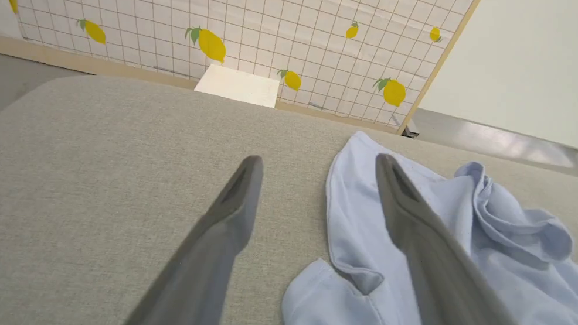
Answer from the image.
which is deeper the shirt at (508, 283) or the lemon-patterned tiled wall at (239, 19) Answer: lemon-patterned tiled wall
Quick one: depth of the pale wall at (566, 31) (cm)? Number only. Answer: 89.3
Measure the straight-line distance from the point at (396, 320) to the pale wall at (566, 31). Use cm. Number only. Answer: 128.6
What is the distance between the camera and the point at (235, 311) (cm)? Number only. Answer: 21.8
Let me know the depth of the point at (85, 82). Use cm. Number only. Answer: 39.0
